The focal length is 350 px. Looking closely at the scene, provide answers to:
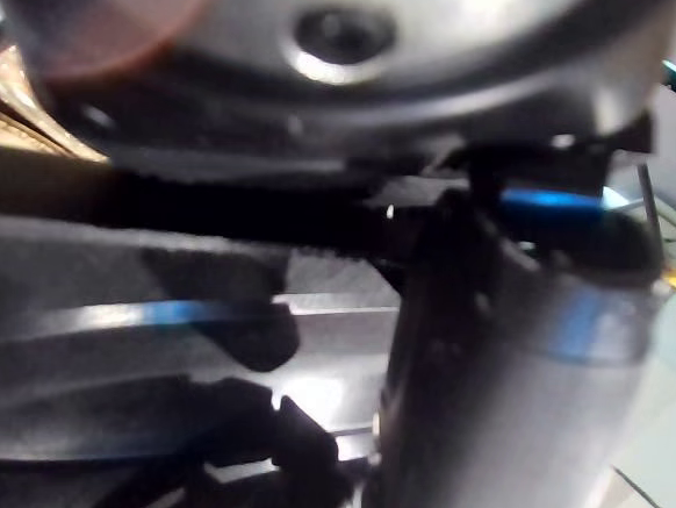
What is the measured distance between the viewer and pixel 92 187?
0.211 ft

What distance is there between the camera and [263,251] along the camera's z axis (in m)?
0.085

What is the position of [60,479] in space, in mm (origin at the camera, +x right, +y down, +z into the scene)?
(-73, 59, 88)

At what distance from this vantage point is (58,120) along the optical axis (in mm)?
53

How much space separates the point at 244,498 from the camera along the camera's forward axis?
96 mm

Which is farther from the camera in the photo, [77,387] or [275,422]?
[275,422]

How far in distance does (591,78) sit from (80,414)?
124 mm

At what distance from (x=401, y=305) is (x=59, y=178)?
68 mm

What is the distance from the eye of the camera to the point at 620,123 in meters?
0.054

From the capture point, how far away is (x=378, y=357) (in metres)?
0.116

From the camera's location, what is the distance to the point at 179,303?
8.6cm

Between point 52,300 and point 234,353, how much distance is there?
1.70 inches

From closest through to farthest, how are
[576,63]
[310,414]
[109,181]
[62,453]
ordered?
[576,63], [109,181], [62,453], [310,414]

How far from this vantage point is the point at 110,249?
0.072m

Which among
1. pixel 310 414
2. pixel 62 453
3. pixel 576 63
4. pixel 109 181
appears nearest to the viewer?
pixel 576 63

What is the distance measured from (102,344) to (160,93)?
65 millimetres

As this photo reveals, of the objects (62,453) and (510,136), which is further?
(62,453)

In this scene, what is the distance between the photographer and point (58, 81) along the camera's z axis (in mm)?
48

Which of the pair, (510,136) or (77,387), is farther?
(77,387)

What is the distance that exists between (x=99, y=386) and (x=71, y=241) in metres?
0.041

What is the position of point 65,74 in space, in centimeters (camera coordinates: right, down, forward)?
(-3.6, -2.4, 4.7)

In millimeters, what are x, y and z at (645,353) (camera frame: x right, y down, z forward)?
(43, 14, 47)

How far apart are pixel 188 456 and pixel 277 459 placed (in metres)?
0.026
